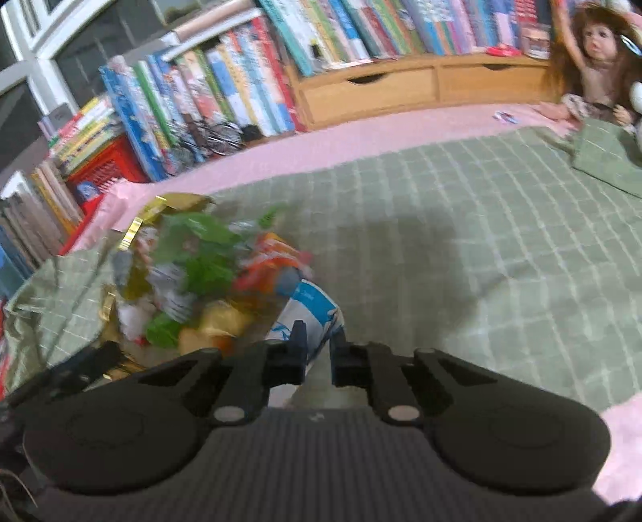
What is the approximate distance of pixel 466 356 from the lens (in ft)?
0.562

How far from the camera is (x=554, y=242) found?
205 mm

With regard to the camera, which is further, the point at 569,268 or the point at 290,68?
the point at 290,68

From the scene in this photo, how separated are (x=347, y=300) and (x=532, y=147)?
0.313 meters

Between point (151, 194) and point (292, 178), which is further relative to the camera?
point (151, 194)

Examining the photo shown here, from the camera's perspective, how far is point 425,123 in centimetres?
40.2

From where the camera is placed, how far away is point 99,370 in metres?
0.151

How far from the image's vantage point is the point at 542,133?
29.1cm

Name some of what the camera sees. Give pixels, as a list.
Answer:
- blue-and-white paper packet (309, 313)

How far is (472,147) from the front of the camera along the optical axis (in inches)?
12.94

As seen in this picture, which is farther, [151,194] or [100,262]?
[151,194]

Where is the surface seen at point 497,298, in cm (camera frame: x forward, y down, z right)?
(18.8, 3.0, 13.1)

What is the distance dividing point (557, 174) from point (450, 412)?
13.60 inches

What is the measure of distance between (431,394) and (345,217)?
0.246 metres

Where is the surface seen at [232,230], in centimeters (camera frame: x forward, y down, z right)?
(24.0, -2.1, -7.0)

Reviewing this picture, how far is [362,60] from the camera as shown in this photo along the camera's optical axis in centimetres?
45.1

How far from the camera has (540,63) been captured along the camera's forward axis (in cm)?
33.7

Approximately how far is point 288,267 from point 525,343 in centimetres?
18.9
